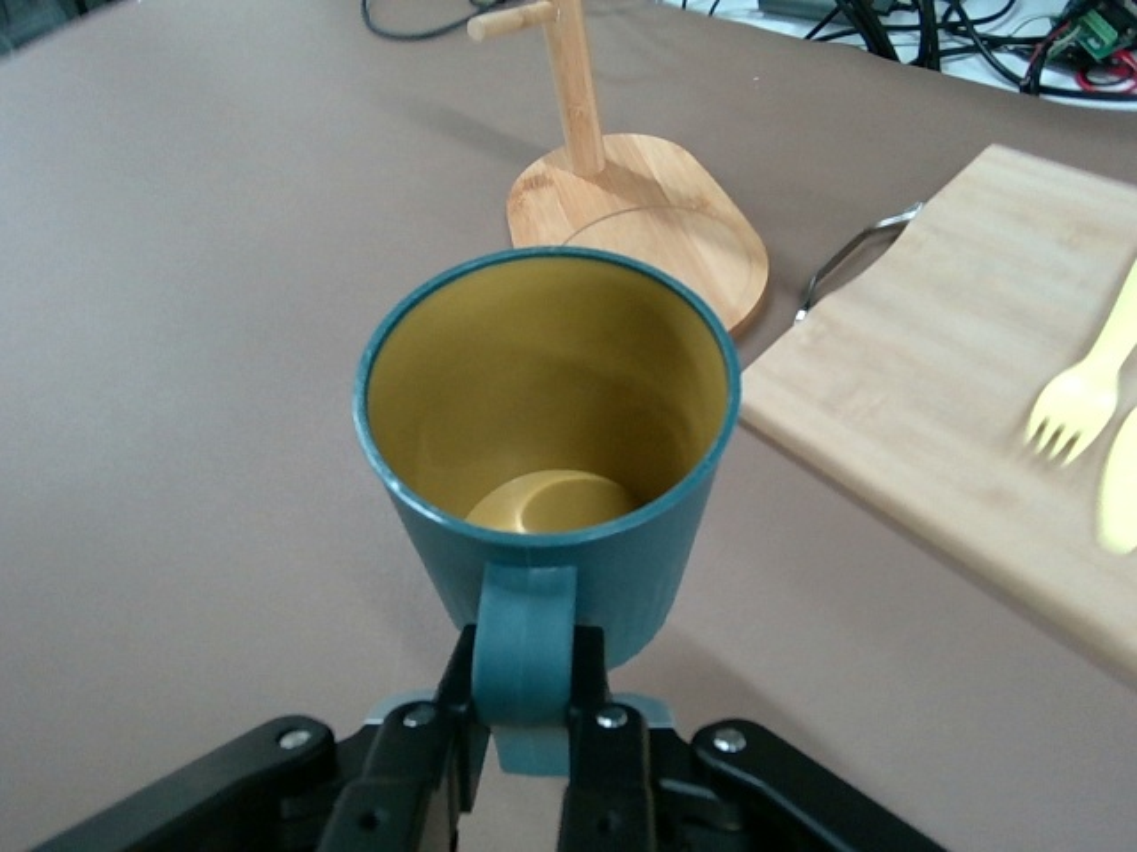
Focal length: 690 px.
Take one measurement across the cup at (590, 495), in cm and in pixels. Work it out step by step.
Physical span ≈ 10.5 cm
Endpoints: (487, 255), (651, 635)
Span in pixels = √((651 − 487)² + (635 − 255)²) = 414 px
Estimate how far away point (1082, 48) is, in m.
0.457
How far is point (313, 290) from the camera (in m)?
0.461
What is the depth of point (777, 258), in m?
0.400
